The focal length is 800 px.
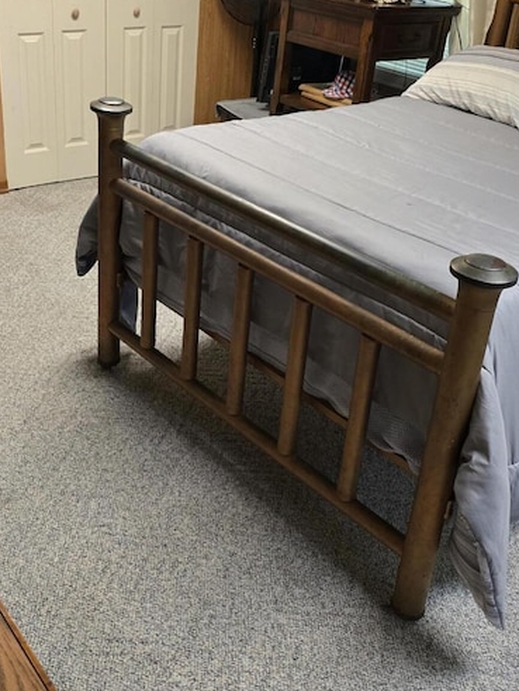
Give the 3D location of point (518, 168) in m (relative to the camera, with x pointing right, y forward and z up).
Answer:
(0.78, 2.41, 0.53)

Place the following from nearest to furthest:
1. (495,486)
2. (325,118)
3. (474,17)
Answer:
(495,486), (325,118), (474,17)

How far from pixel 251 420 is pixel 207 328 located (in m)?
0.32

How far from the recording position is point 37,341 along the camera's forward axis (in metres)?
2.68

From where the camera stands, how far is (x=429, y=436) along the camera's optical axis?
160 cm

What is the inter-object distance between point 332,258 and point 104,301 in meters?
1.01

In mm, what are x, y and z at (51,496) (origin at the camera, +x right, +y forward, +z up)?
(-525, 2050, -376)

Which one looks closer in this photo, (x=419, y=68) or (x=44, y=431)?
(x=44, y=431)

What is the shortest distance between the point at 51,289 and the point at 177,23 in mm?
1883

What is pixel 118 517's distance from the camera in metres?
2.01

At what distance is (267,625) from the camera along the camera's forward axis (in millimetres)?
1774

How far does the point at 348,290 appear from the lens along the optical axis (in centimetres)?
174

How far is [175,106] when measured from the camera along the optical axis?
14.2 feet

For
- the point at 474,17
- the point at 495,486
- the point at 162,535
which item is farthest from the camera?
the point at 474,17

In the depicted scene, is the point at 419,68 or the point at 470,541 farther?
the point at 419,68

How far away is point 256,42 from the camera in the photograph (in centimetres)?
438

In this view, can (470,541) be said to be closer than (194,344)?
Yes

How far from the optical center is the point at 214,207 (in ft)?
6.66

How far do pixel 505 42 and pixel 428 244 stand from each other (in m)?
2.13

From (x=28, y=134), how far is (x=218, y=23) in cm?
126

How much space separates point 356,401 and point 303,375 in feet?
0.61

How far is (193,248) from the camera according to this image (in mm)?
2052

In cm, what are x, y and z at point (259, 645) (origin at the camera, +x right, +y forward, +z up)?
(0, 173, -62)
